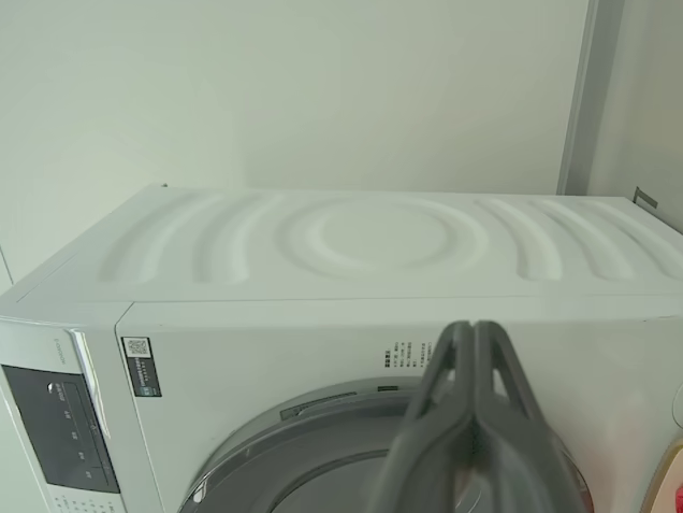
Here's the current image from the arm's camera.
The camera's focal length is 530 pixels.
**Estimate how far from the lens pixel (315, 431) is. Report lengths in cm. Tell me briefly.**
From the viewpoint of this photo, pixel (315, 431) is 52.3 cm away.

**Checking: how far is pixel (406, 72) from my camera right now in cm? Tell me briefly.**
The camera is separated from pixel (406, 72) by 102.7 cm.

**Of pixel (538, 165) and pixel (63, 310), is the latter farther from the camera? Write 1 for yes and 0 for no.**
0

